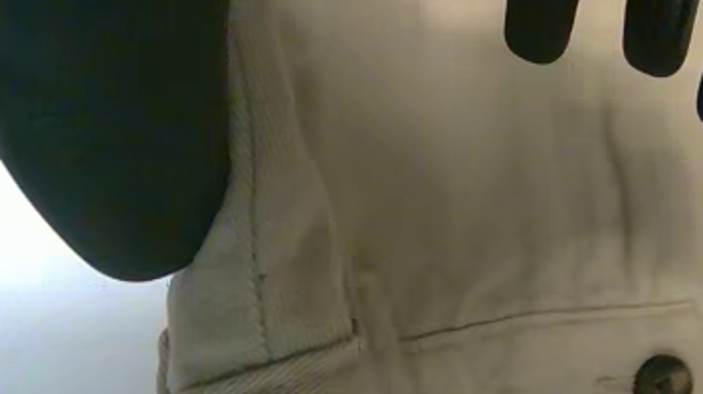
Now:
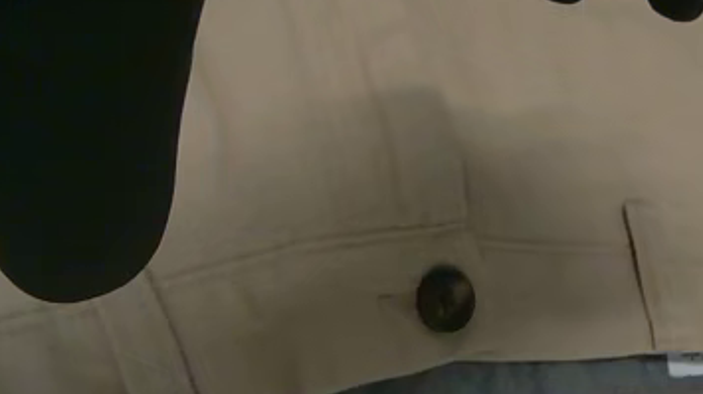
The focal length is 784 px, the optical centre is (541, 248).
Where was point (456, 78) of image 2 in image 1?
[702, 141]
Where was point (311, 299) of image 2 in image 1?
[533, 376]
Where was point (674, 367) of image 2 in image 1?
out of view
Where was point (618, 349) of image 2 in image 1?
out of view
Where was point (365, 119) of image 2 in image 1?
[607, 184]
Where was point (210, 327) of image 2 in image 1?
out of view
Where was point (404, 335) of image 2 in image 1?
out of view
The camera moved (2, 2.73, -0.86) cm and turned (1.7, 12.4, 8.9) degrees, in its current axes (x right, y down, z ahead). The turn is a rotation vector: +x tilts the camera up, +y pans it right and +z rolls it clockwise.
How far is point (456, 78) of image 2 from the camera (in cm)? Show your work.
Same point in image 1: (702, 141)
Lens distortion: small
Without the rotation = (702, 141) rotated by (-1.7, -12.4, -8.9) degrees = (514, 156)
Shift in y = 156 - 78 = 78 px
Pixels from centre = 156 - 248 = -92 px
Depth = (focal length · move down - pixels from centre · move ahead) / shift = (784 · 2.73 - (-92) · (-0.86)) / 78 = (2140.32 - 79.12) / 78 = 2061.2 / 78 = 26.4 cm
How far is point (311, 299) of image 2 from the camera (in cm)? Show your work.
Same point in image 1: (533, 376)
Lens distortion: small
Without the rotation = (533, 376) rotated by (-1.7, -12.4, -8.9) degrees = (383, 416)
Shift in y = 416 - 299 = 117 px
Pixels from centre = 416 - 248 = 168 px
Depth = (focal length · move down - pixels from centre · move ahead) / shift = (784 · 2.73 - 168 · (-0.86)) / 117 = (2140.32 - (-144.48)) / 117 = 2284.8 / 117 = 19.5 cm
